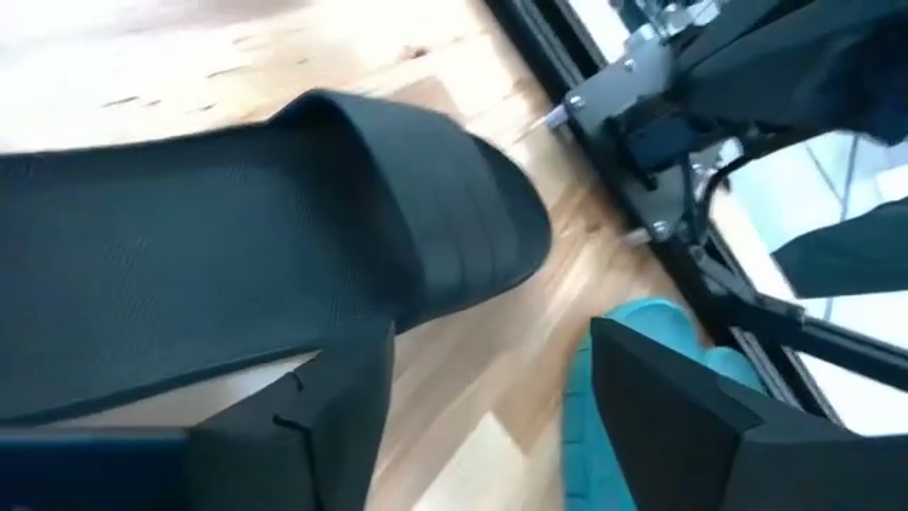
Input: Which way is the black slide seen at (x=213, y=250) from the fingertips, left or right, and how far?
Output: Left: 3.8 inches
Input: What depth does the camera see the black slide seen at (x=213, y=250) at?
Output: ~6.3 inches
